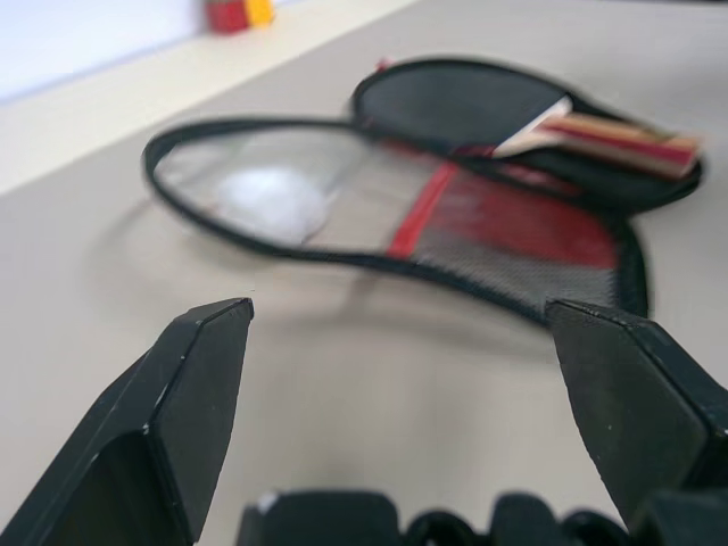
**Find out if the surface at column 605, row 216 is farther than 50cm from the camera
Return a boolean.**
false

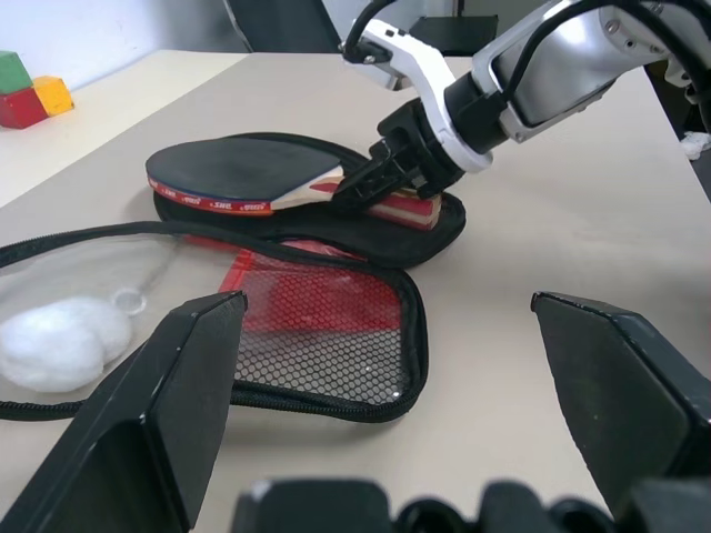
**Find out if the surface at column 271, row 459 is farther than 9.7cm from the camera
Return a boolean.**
true

